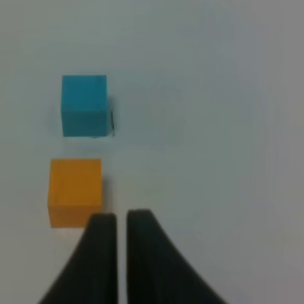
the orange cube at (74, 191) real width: 4 cm
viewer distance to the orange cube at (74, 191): 37 cm
